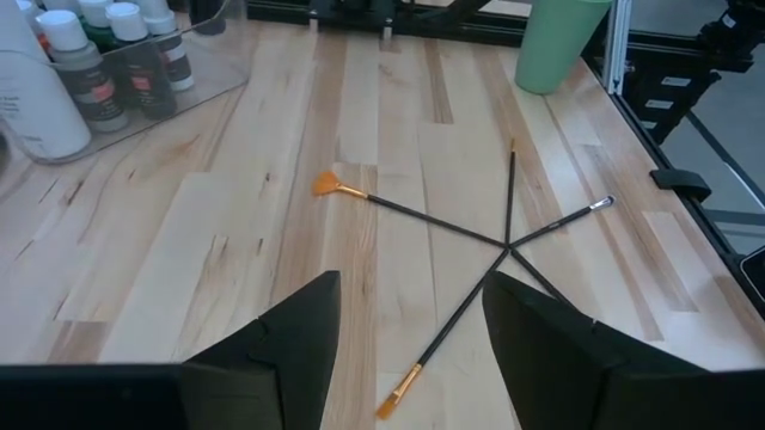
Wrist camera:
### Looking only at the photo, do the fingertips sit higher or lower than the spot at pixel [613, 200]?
In the photo, the fingertips appear lower than the spot at pixel [613, 200].

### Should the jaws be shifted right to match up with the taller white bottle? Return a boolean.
false

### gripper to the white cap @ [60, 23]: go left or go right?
Left, I think.

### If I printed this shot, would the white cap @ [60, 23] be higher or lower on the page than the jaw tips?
In the shot, the white cap @ [60, 23] appears higher than the jaw tips.

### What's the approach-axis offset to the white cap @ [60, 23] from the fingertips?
The white cap @ [60, 23]: 0.238 m.

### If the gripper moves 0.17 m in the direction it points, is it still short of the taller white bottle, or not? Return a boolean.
true

